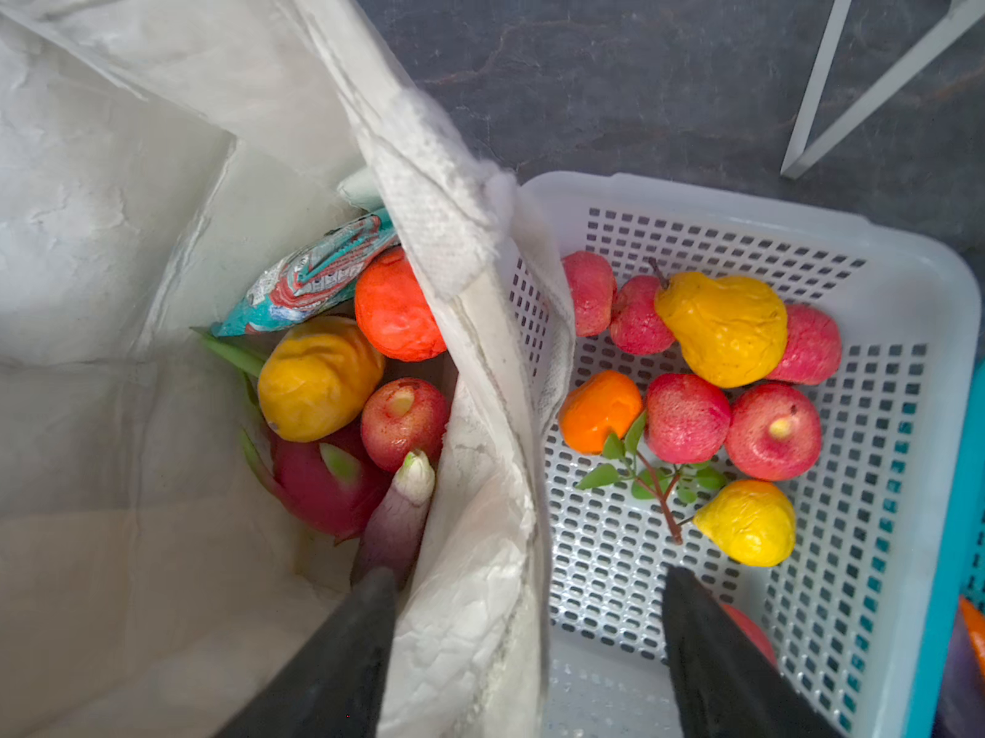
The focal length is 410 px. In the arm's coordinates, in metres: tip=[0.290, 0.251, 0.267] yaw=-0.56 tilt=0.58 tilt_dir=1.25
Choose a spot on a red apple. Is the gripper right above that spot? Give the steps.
Red apple: pixel (774, 439)
Going straight down, the gripper lands at: (539, 543)
Offset right in the picture ≈ 0.137 m
Offset up in the picture ≈ 0.014 m
Picture right, in the arm's axes = (cos(yaw), sin(yaw)) = (cos(-0.56), sin(-0.56)) = (0.847, -0.531)
Picture up, in the arm's axes = (-sin(yaw), cos(yaw)) = (0.531, 0.847)
Move = offset right * picture right + offset up * picture up = 0.137 * (0.847, -0.531) + 0.014 * (0.531, 0.847) = (0.123, -0.061) m
New position = tip + move = (0.290, 0.251) + (0.123, -0.061) = (0.413, 0.190) m
Distance to move = sqrt(0.123^2 + (-0.061)^2) = 0.137 m
Lined up (within 0.02 m)? 0.137 >= 0.02, so no
